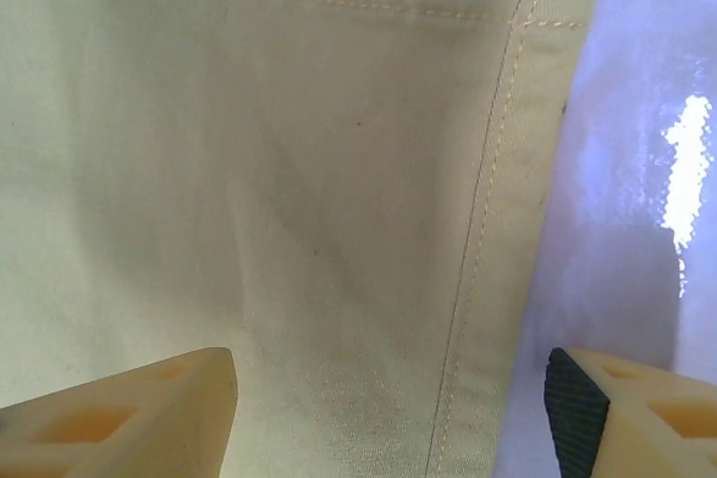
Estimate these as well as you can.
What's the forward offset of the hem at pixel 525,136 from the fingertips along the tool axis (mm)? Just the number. 21
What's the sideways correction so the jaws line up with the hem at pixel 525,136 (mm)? right: 26
